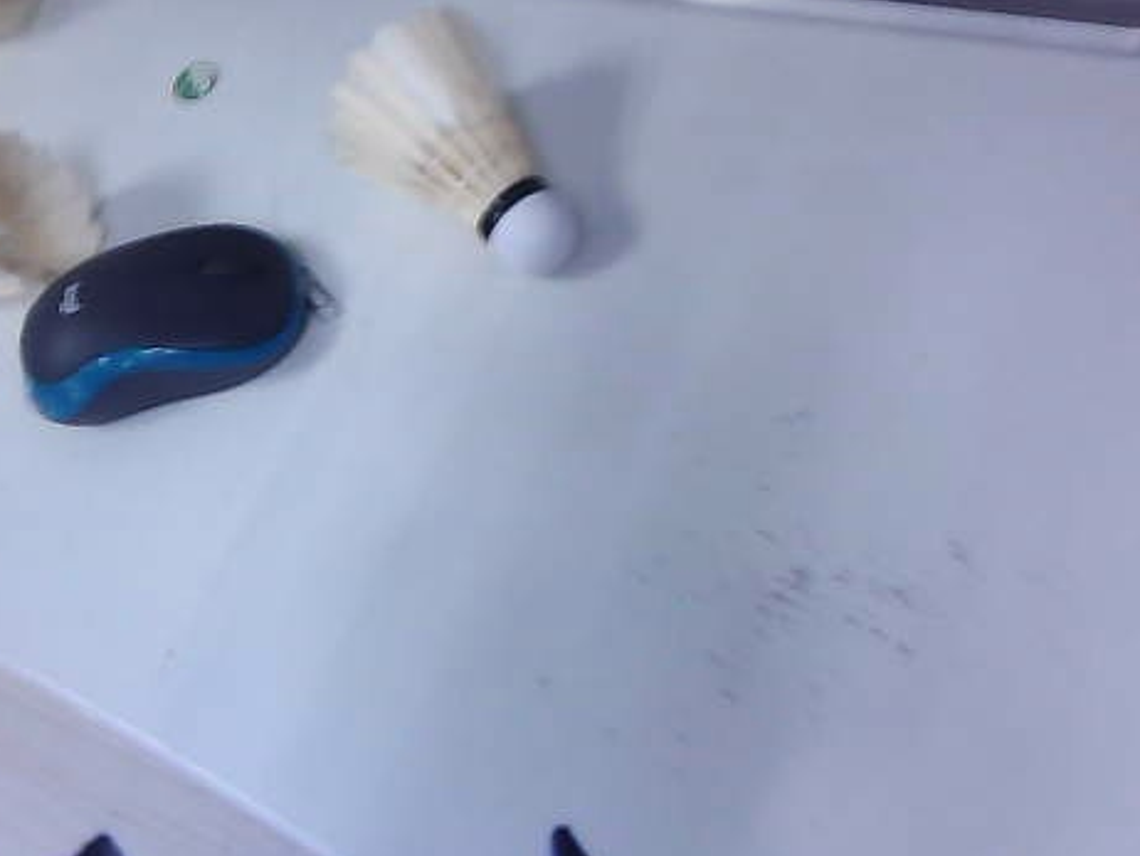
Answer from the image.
1. I need the length of the mouse.
4 inches
2. Measured side to side, is the mouse larger than 1 inch? (Y/N)
Y
